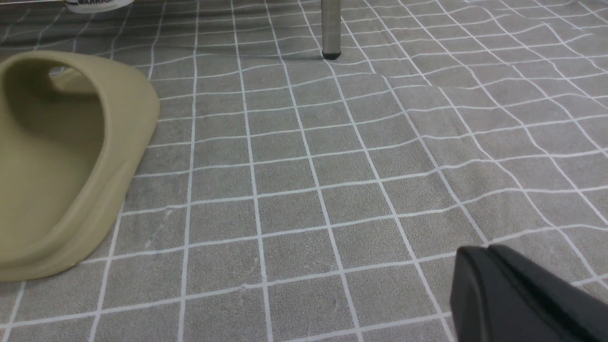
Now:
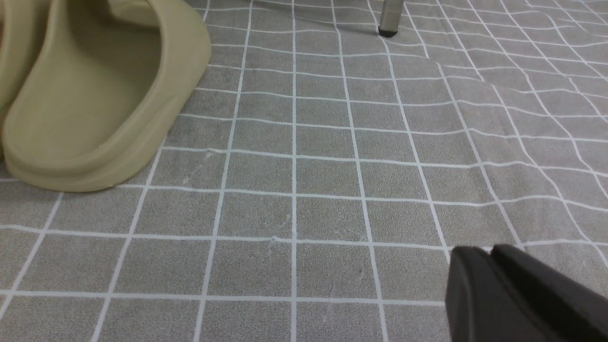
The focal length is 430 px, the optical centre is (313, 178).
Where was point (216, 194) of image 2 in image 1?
[181, 251]
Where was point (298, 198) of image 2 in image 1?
[264, 239]
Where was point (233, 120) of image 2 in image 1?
[190, 172]
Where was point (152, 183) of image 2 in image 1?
[114, 253]
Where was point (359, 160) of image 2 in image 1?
[320, 188]
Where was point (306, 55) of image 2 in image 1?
[255, 92]
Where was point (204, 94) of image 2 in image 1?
[157, 151]
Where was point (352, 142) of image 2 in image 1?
[311, 171]
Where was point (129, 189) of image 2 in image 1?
[92, 264]
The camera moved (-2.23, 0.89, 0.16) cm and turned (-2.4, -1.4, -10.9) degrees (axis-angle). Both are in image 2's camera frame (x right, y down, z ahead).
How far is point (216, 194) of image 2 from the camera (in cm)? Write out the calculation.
Same point in image 1: (181, 251)
Lens distortion: small
Without the rotation = (181, 251) rotated by (2.4, 1.4, 10.9) degrees = (183, 207)
Parallax in x = 183 - 216 = -33 px
Pixels from centre = 183 - 313 = -130 px
Depth = (focal length × move right - pixels from centre × move ahead) / parallax = (430 × (-2.23) - (-130) × 0.16) / (-33) = (-958.9 - (-20.8)) / (-33) = -938.1 / (-33) = 28.4 cm
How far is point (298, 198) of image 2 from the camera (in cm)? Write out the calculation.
Same point in image 1: (264, 239)
Lens distortion: small
Without the rotation = (264, 239) rotated by (2.4, 1.4, 10.9) degrees = (266, 211)
Parallax in x = 266 - 298 = -32 px
Pixels from centre = 266 - 313 = -47 px
Depth = (focal length × move right - pixels from centre × move ahead) / parallax = (430 × (-2.23) - (-47) × 0.16) / (-32) = (-958.9 - (-7.52)) / (-32) = -951.38 / (-32) = 29.7 cm
